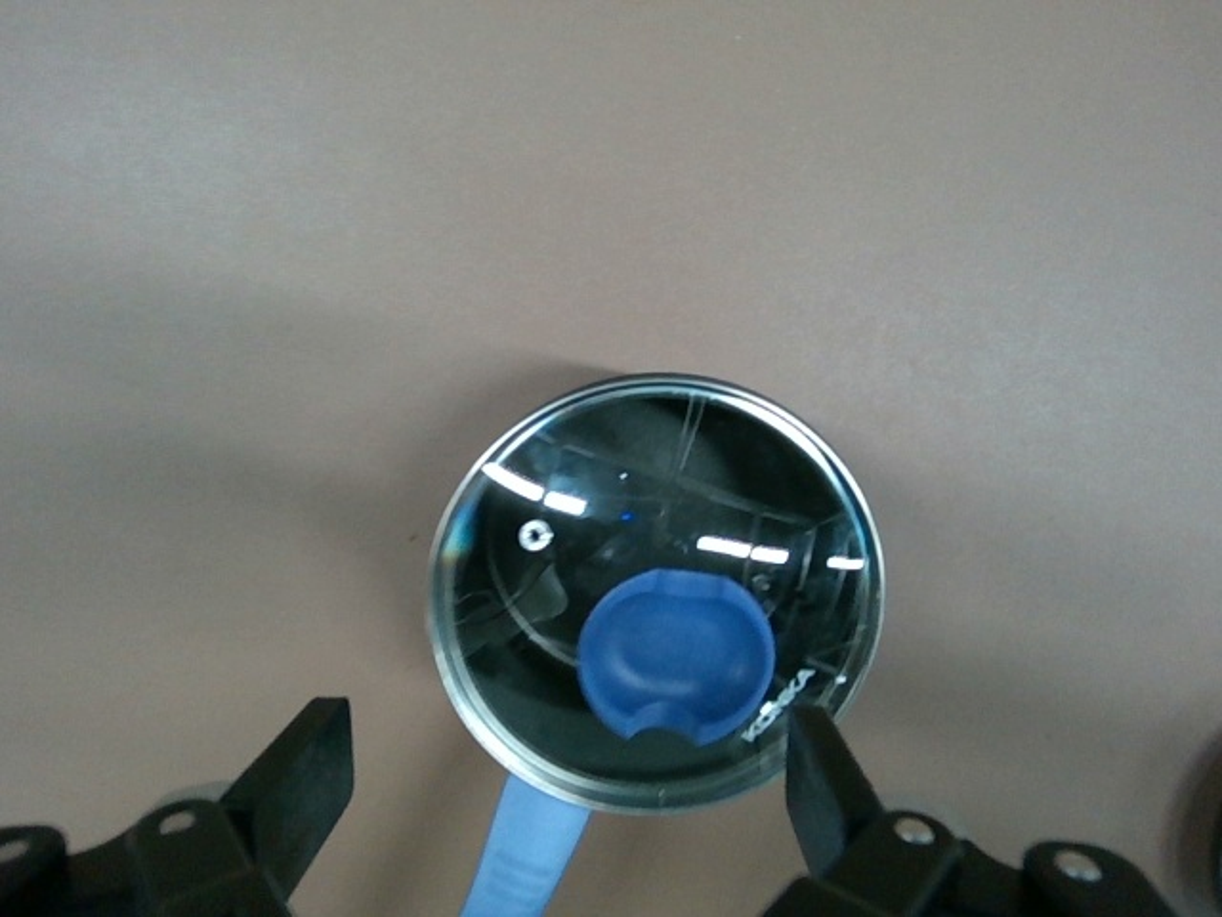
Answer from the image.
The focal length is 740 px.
The breadth of the knob at pixel <673, 660> is about 60 mm.
From the look of it, the knob at pixel <673, 660> is 224 mm from the camera.
The blue handle at pixel <526, 860> appears at a camera distance of 287 mm.
